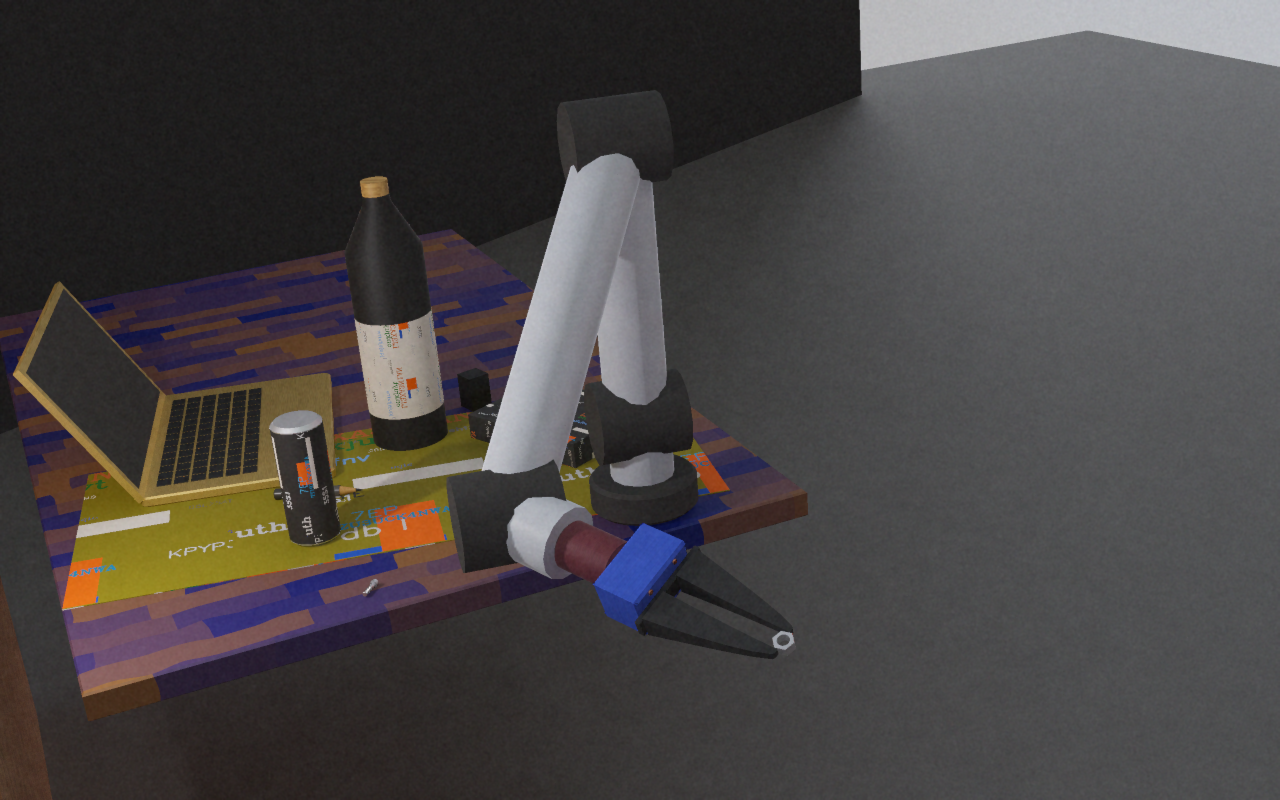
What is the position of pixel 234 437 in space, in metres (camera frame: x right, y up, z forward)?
(-0.481, -0.045, 1.891)

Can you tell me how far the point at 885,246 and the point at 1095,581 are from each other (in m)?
2.011

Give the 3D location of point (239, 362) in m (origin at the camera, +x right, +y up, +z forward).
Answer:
(-0.545, 0.051, 2.168)

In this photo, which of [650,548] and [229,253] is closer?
[650,548]

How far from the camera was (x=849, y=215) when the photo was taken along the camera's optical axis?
196.07 inches

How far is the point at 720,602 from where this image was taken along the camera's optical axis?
50.31 inches

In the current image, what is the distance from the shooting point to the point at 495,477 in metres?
1.369

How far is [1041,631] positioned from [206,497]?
1.492m

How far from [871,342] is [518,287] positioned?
1757 mm

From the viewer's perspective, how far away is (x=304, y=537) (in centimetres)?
163.1

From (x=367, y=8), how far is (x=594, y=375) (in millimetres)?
2765

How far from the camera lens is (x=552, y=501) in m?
1.355

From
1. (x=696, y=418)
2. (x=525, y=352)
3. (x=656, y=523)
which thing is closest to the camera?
(x=525, y=352)

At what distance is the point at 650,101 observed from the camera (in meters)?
1.501

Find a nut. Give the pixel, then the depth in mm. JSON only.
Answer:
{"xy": [784, 637], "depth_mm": 1241}

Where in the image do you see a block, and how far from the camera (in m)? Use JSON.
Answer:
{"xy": [474, 389], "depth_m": 1.932}

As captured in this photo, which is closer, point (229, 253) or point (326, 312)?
point (326, 312)

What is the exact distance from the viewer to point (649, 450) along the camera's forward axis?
5.294ft

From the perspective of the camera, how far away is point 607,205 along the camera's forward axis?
146.9 cm
